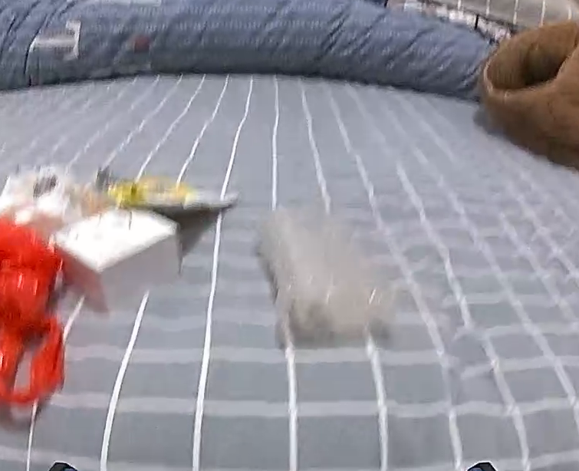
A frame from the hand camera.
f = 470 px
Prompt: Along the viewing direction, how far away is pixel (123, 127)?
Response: 0.672 metres

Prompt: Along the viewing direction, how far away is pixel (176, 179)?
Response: 0.493 metres

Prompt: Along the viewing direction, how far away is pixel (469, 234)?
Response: 0.436 metres

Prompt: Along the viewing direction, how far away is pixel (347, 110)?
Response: 0.808 metres

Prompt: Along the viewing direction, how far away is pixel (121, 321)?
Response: 0.295 metres

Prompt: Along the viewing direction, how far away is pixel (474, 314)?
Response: 0.335 metres

